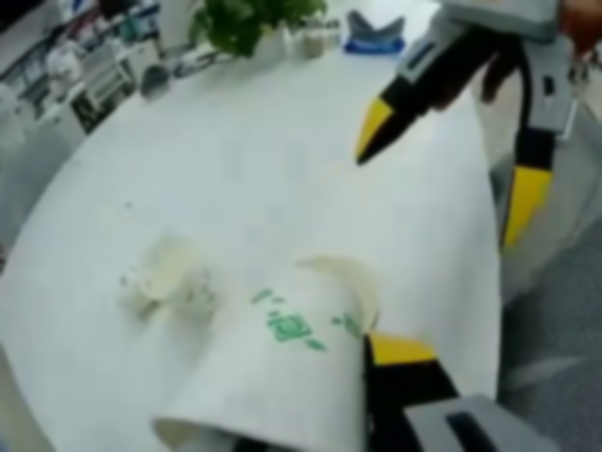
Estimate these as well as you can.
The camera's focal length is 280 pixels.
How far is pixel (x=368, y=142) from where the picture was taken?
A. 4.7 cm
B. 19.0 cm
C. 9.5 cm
B

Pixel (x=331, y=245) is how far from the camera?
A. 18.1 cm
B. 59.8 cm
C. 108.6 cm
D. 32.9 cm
D

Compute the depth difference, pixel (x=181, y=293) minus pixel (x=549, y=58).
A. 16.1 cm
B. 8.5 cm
A

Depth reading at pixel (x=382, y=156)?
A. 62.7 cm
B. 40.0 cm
B

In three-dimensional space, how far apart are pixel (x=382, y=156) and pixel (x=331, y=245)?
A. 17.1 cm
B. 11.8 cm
A

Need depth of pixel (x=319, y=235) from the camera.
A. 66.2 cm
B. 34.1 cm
B

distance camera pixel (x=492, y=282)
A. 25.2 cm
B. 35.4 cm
A

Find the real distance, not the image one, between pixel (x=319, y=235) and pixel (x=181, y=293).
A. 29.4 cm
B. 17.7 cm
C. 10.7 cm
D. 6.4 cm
B

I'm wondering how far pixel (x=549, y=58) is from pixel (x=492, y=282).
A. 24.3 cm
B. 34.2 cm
A

